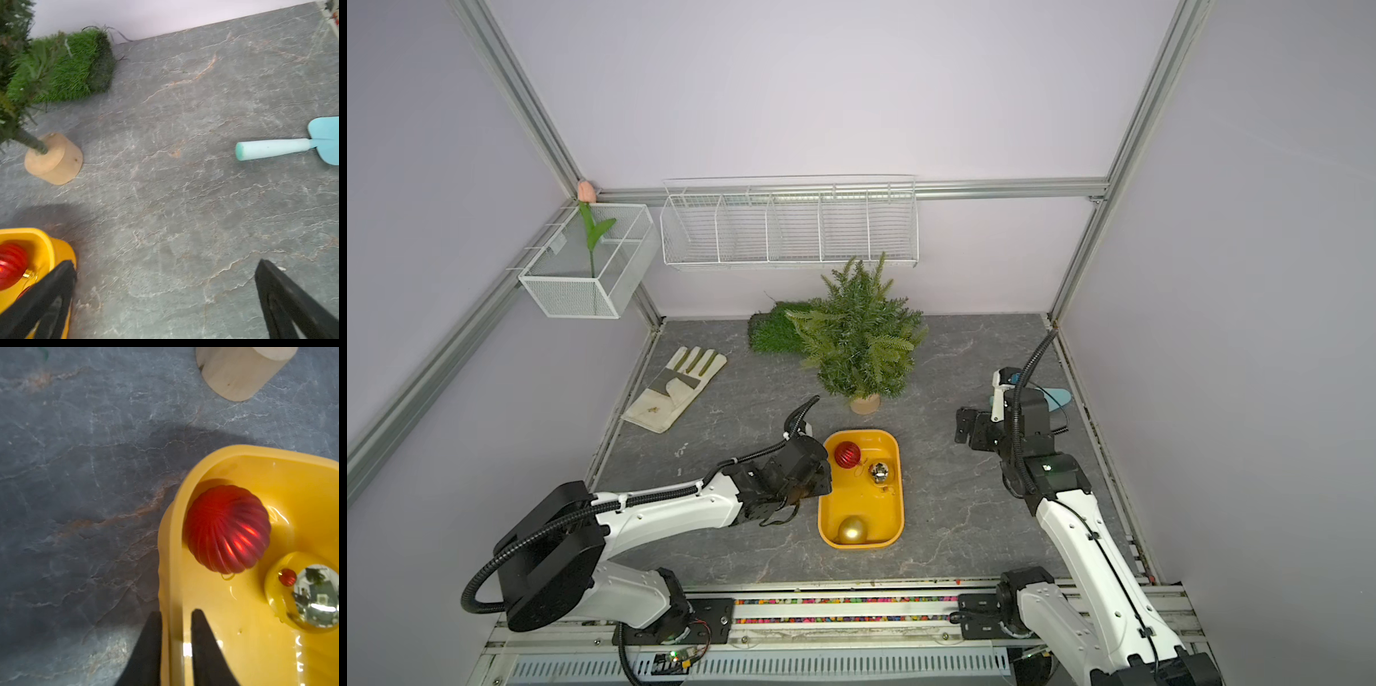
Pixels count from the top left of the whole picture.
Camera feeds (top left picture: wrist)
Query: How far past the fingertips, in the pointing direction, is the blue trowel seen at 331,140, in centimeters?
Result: 19.6 cm
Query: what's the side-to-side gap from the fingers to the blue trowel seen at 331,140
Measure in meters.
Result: 0.236 m right
